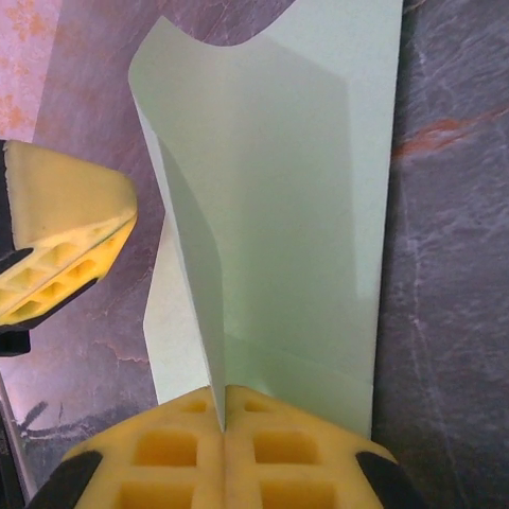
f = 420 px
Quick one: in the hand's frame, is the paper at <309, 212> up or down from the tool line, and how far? 3.6 cm up
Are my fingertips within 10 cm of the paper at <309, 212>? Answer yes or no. yes
